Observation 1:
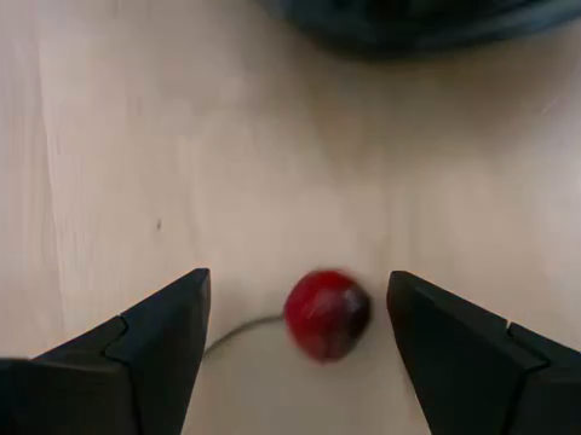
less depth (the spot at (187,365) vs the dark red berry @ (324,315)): spot at (187,365)
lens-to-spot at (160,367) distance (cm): 6.9
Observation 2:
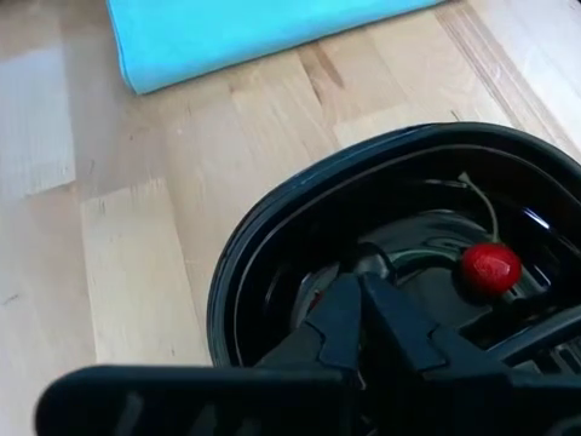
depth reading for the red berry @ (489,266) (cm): 16.1
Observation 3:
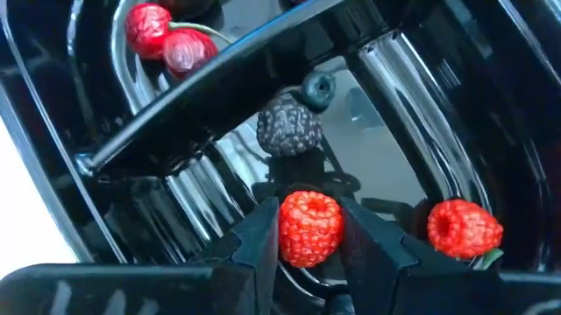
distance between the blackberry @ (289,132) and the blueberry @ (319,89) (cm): 2.6
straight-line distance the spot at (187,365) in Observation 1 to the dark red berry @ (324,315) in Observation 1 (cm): 4.3
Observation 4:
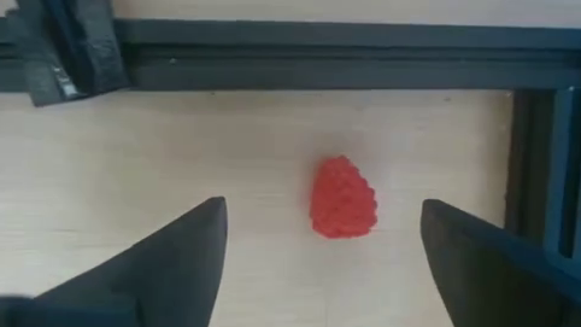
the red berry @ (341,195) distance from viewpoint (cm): 13.4
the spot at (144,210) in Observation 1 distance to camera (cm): 14.1
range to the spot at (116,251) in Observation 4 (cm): 13.9
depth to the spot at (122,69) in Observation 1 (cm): 16.2
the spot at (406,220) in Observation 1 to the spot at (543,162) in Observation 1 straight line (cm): 5.1
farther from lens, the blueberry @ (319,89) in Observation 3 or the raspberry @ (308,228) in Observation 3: blueberry
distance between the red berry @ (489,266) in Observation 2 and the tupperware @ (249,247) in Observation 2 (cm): 10.2
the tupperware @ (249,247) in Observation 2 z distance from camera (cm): 15.6
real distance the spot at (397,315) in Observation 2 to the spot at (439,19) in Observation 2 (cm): 27.6
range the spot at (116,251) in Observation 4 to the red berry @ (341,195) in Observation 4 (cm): 8.2
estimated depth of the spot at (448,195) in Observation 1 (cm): 13.8
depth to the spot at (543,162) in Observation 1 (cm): 13.9
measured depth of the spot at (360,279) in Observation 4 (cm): 15.5
